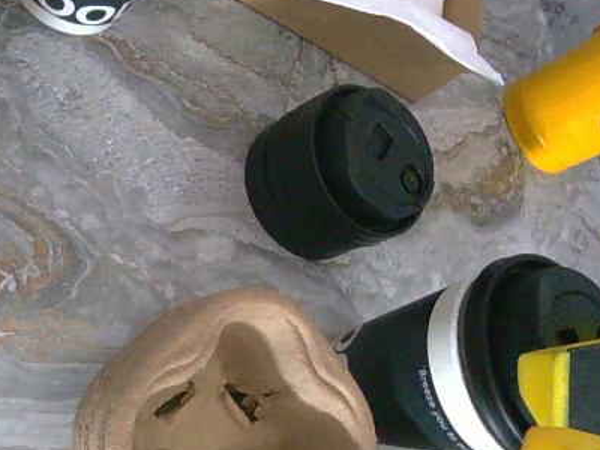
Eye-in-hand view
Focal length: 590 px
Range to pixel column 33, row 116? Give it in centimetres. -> 28.0
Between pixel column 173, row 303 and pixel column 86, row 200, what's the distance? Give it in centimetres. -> 6.7
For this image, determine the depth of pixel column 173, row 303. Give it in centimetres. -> 29.3
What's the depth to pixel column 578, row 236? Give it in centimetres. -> 54.0
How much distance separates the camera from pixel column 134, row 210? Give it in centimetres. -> 29.6
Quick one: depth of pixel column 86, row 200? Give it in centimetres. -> 28.2
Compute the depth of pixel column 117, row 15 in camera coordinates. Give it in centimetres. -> 30.7
